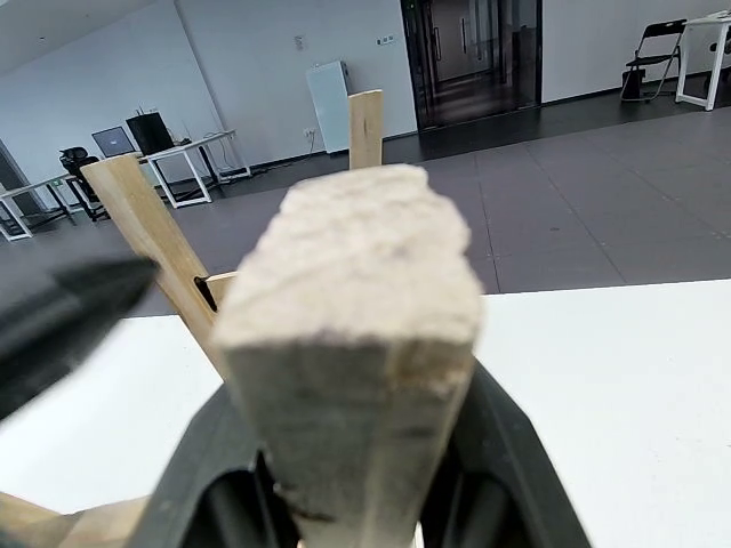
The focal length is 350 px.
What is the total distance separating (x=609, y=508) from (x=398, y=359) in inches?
8.84

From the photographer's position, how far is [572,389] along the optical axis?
256mm

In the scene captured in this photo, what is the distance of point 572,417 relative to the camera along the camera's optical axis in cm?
23.9

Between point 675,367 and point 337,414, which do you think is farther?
point 675,367

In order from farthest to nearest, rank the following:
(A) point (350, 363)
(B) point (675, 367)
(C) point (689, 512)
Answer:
(B) point (675, 367), (C) point (689, 512), (A) point (350, 363)

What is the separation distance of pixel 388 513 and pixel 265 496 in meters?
0.023

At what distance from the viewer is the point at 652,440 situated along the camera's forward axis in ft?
0.706

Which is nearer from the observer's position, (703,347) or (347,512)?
(347,512)

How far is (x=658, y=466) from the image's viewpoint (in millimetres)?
203

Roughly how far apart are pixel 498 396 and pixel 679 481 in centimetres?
21.6

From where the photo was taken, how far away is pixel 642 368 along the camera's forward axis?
257 millimetres

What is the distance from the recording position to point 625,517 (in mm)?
187

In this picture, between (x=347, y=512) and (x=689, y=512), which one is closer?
(x=347, y=512)

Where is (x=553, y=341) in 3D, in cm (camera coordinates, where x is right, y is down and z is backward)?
(16.1, 4.1, -29.6)

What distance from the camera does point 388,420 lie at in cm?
5.3

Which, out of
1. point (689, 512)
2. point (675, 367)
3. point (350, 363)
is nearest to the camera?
point (350, 363)

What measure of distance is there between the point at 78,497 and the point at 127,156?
27.8cm

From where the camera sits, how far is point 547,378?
0.879 feet

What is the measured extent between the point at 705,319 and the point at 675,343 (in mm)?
41

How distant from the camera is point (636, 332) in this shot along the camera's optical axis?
0.284 metres

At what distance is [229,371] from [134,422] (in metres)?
0.364

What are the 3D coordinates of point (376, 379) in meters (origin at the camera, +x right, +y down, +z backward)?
(0.002, 0.012, -0.049)

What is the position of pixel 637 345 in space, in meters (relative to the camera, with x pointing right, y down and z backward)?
(0.216, 0.041, -0.273)
